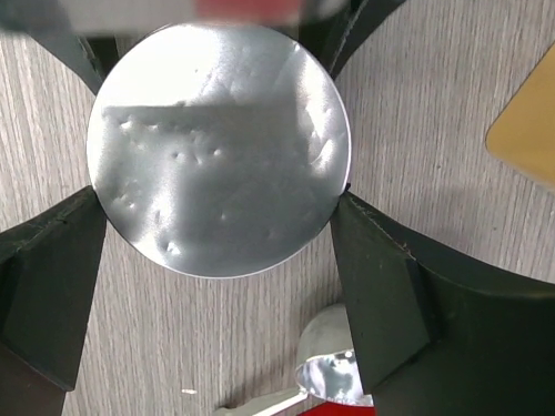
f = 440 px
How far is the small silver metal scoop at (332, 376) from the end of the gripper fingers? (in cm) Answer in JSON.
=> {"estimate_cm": 13.7}
